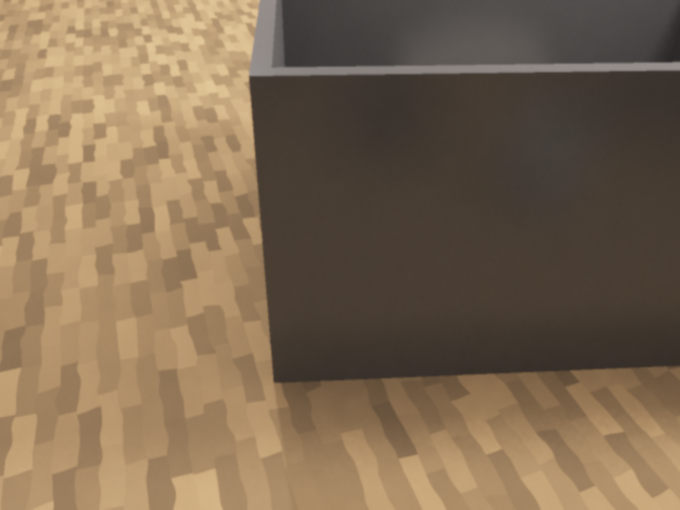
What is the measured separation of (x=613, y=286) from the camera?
1.299ft

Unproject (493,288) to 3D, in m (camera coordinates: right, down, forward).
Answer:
(0.097, 0.021, 0.390)

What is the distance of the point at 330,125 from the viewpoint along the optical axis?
0.316 m

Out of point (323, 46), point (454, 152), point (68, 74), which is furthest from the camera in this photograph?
point (68, 74)

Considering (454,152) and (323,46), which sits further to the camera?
(323,46)

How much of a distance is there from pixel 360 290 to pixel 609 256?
155 millimetres

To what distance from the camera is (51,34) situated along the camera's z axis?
40.44 inches

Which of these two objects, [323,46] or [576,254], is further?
[323,46]

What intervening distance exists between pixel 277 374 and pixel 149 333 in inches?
4.44

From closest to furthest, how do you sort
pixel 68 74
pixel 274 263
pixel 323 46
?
pixel 274 263
pixel 323 46
pixel 68 74

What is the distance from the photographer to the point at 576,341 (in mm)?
424

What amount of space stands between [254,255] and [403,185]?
0.238 m

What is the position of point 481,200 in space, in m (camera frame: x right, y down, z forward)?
(0.080, -0.031, 0.350)

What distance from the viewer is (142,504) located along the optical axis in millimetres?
356

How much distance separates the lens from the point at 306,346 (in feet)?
1.347

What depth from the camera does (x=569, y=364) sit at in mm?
438

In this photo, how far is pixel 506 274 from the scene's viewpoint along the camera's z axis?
1.260 feet

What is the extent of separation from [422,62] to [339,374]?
326mm

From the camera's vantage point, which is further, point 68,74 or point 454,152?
point 68,74

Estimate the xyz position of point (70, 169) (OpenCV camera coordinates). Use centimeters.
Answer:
(-29.1, -9.2, 66.7)

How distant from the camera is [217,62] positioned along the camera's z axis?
36.72 inches

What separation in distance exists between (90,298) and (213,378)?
14.1 centimetres

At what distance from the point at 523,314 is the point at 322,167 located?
0.173 meters
